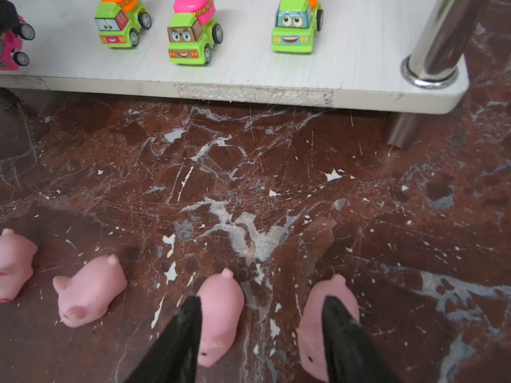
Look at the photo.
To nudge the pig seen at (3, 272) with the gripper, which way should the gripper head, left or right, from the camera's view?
left
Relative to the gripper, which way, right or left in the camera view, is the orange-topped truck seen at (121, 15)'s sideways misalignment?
left
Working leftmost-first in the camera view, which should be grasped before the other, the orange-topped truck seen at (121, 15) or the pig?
the pig
